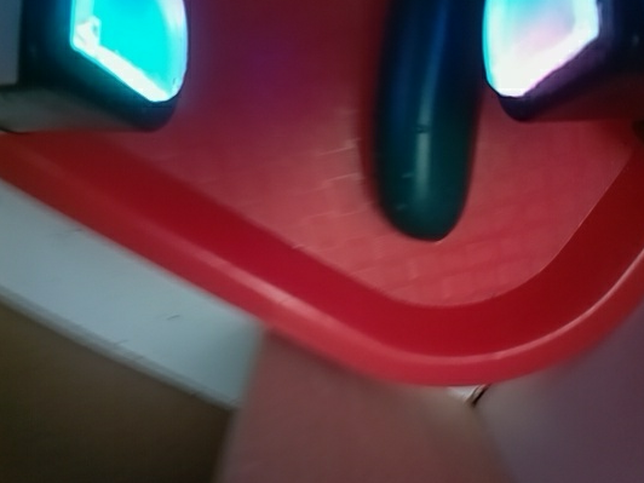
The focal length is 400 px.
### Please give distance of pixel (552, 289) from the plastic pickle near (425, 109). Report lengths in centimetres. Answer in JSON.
{"value_cm": 6.6}

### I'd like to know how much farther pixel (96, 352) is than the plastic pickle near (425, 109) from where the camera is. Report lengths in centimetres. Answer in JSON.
{"value_cm": 3.4}

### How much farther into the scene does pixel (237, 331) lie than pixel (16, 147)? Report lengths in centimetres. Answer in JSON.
{"value_cm": 3.5}

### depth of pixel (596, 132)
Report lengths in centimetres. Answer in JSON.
{"value_cm": 10.6}

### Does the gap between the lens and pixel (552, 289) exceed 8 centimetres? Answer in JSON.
{"value": true}

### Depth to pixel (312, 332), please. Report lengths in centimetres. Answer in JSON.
{"value_cm": 10.5}

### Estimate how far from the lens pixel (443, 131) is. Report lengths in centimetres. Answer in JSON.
{"value_cm": 9.5}

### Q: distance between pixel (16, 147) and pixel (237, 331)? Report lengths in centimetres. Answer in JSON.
{"value_cm": 7.5}

